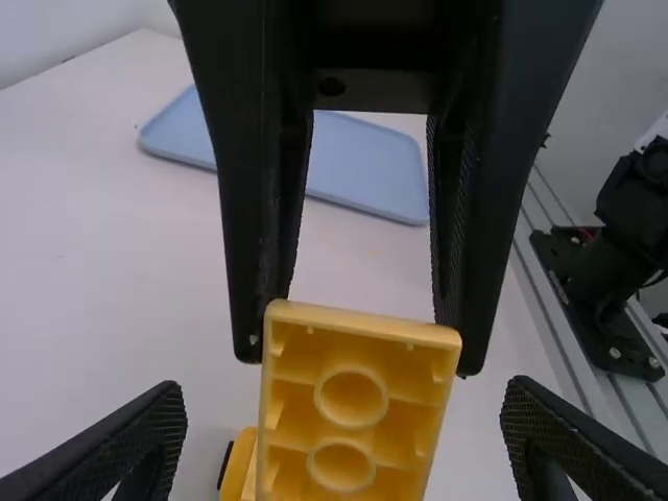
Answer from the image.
From where the picture was taken, the surface at column 524, row 184 is about 6.5 centimetres away.
The block at column 352, row 401 lies at roughly 7.2 centimetres from the camera.
Relative to the camera, the surface at column 413, row 346 sits at a depth of 6.7 centimetres.
The surface at column 185, row 335 sits 31.3 centimetres from the camera.
Measured in 3D, the distance from the block at column 352, row 401 to the surface at column 413, row 346 is 1.6 centimetres.
The surface at column 153, row 57 lies at roughly 71.1 centimetres from the camera.
